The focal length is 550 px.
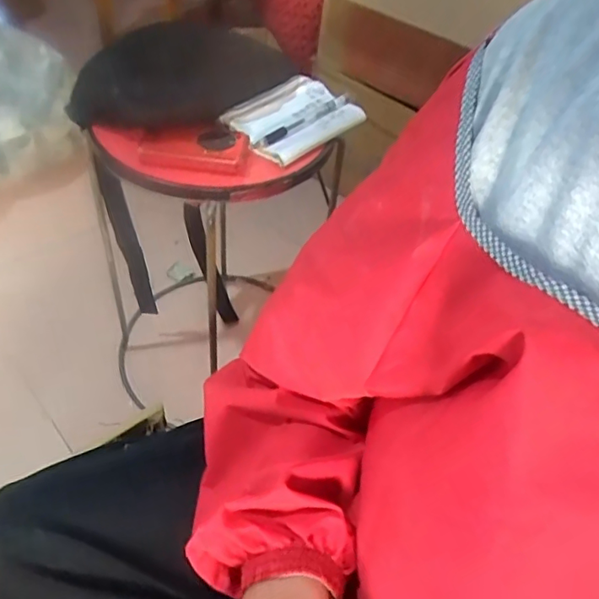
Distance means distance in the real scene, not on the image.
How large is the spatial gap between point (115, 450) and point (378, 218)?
348 mm

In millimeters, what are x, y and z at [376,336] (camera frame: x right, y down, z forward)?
(41, 20, 293)

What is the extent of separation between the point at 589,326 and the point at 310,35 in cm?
136.6

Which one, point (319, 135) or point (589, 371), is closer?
point (589, 371)

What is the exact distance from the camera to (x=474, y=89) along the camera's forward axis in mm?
290

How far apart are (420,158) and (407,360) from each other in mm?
117

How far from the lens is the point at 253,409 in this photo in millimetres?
403

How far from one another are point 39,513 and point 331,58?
989 mm

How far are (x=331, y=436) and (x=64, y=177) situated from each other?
1.252m

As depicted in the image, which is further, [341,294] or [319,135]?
[319,135]

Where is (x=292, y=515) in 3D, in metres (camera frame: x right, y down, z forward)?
(-0.004, 0.133, 0.337)

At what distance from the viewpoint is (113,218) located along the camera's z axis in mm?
809

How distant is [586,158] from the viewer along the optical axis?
229 millimetres

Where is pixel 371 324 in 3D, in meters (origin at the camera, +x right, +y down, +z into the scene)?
(0.038, 0.013, 0.293)

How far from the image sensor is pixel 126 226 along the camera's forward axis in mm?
854

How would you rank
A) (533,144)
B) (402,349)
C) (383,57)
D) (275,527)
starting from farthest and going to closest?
(383,57) → (275,527) → (402,349) → (533,144)

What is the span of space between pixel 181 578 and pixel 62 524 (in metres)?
0.106

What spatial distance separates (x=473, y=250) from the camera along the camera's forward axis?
0.860ft

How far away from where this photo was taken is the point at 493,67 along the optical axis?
11.00 inches

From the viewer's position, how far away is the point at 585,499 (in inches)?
7.15

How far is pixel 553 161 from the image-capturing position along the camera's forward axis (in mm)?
243

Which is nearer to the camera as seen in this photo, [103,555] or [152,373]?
[103,555]

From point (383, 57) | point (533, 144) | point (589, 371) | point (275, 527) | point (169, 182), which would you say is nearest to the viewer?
point (589, 371)
